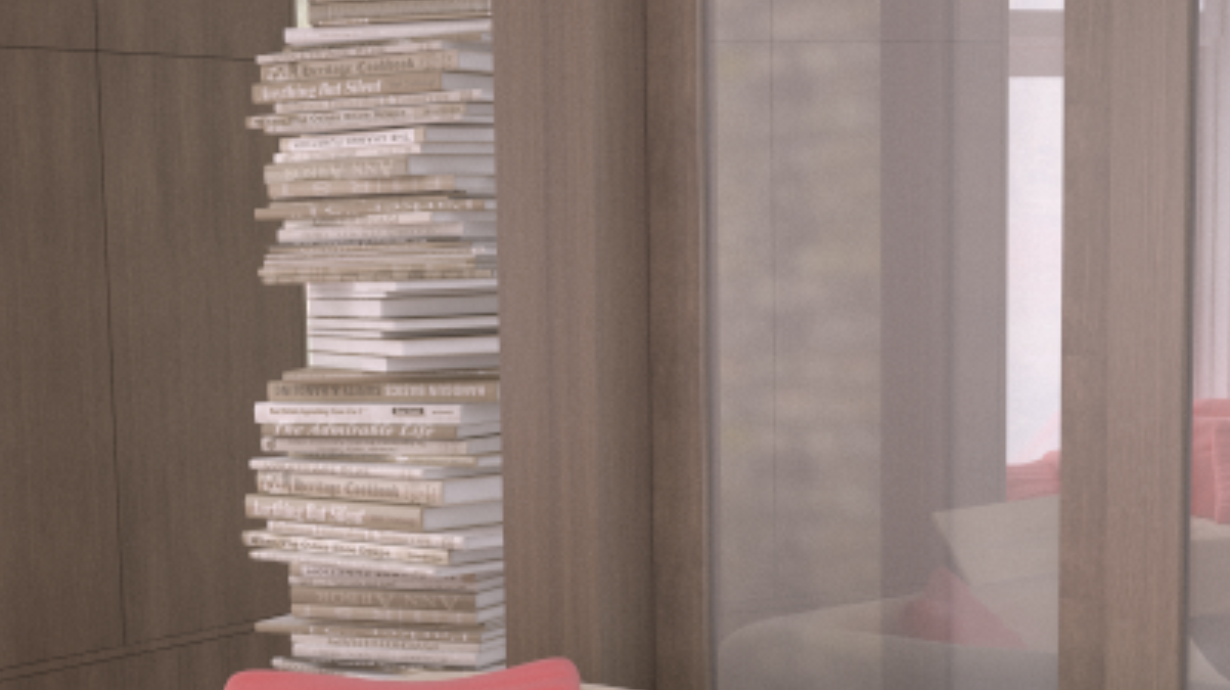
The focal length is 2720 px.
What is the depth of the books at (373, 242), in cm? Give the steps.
Edges: (276, 241), (495, 241)
Real span: about 41.6 cm
Span in pixels = 495 - 276 = 219 px
Distance from the camera = focal length * real span / span in pixels = 2720 * 41.6 / 219 = 516.7 cm
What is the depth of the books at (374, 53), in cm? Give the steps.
Edges: (260, 56), (491, 56)
Real span: about 43.6 cm
Span in pixels = 491 - 260 = 231 px
Distance from the camera = focal length * real span / span in pixels = 2720 * 43.6 / 231 = 513.4 cm
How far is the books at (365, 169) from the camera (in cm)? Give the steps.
Edges: (265, 172), (495, 168)
Real span: about 43.7 cm
Span in pixels = sqrt((495 - 265)^2 + (172 - 168)^2) = 230 px
Distance from the camera = focal length * real span / span in pixels = 2720 * 43.7 / 230 = 516.8 cm
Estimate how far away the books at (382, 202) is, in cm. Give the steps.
Edges: (266, 203), (496, 202)
Real span: about 43.6 cm
Span in pixels = sqrt((496 - 266)^2 + (203 - 202)^2) = 230 px
Distance from the camera = focal length * real span / span in pixels = 2720 * 43.6 / 230 = 515.6 cm
